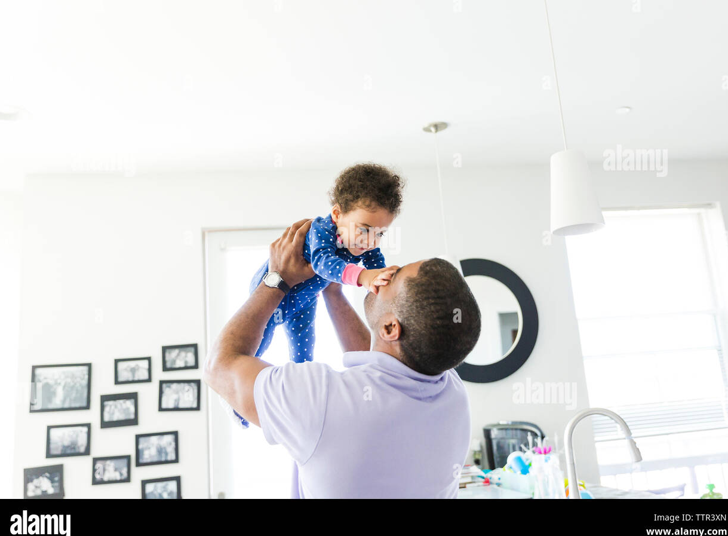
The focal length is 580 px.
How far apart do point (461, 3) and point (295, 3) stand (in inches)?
22.8

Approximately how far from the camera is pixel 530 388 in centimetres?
361

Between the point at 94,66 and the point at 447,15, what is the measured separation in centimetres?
138

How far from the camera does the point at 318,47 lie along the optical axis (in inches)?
88.6

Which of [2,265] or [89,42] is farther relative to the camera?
[2,265]

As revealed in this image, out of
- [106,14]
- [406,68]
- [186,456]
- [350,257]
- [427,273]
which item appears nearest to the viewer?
[427,273]

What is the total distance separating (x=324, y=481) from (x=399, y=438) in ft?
0.42

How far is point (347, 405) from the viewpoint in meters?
0.87

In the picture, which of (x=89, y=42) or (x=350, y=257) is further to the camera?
(x=89, y=42)

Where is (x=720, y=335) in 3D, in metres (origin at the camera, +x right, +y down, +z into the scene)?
(2.47, 0.47, 3.99)

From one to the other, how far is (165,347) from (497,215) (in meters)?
2.21

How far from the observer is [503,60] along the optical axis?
2.44m

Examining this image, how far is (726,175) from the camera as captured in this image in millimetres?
4119

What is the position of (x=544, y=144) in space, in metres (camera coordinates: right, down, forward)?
(1.10, -0.75, 3.53)

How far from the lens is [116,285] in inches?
132

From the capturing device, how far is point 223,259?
3485mm

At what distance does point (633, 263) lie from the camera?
13.2 ft

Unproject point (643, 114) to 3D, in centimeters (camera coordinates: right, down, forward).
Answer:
(154, -85, 318)

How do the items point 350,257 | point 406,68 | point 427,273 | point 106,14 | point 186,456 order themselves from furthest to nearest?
1. point 186,456
2. point 406,68
3. point 106,14
4. point 350,257
5. point 427,273

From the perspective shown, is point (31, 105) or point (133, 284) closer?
point (31, 105)

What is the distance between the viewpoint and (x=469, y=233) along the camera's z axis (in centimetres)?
373

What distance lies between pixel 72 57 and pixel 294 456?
1.98 meters

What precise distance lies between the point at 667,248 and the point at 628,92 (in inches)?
65.2
